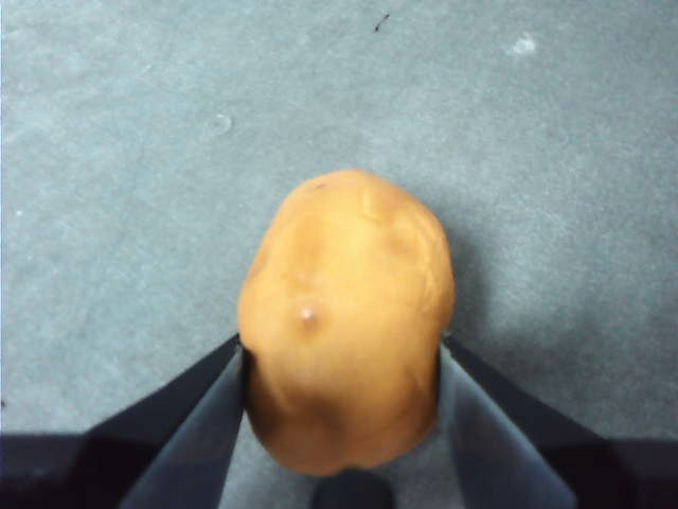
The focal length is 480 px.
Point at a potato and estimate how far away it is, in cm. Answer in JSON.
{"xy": [346, 296], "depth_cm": 11.1}
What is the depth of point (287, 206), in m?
0.137
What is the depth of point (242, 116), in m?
0.245
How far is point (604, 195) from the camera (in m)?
0.184
